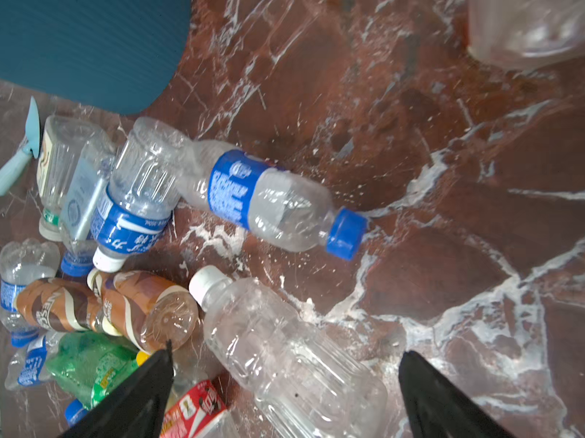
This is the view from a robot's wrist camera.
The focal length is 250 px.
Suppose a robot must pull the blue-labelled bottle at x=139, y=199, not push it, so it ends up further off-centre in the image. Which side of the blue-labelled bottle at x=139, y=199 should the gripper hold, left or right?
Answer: left
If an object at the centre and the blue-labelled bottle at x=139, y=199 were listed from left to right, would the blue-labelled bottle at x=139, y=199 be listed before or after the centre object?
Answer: before
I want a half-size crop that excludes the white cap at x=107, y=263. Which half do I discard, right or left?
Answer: left
